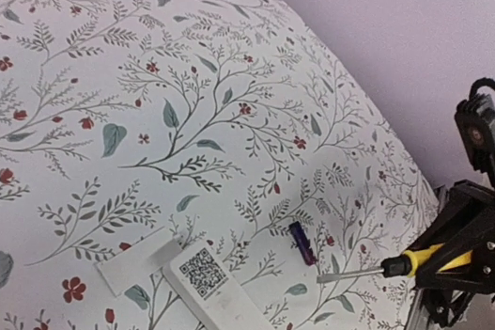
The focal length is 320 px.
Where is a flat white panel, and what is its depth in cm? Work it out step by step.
Pixel: (131, 262)
Edge pixels: (134, 245), (151, 273)
Apparent span = √((151 − 134)² + (273 − 245)²) = 33 px
True span ≈ 2.3 cm
Distance = focal length × true span ÷ apparent span = 320 × 2.3 ÷ 33 = 22.3 cm
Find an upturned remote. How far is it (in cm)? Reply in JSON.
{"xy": [229, 316], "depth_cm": 21.2}
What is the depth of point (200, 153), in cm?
27.8
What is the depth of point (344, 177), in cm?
37.6
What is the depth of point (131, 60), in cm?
27.8
